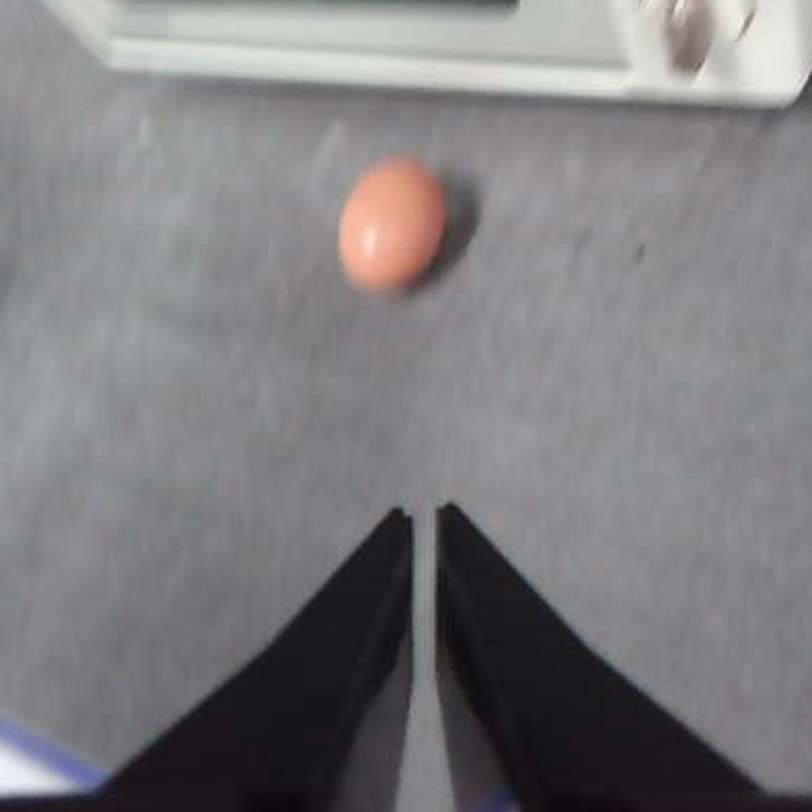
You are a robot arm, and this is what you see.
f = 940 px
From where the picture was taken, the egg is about 381 millimetres away.
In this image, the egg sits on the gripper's left.
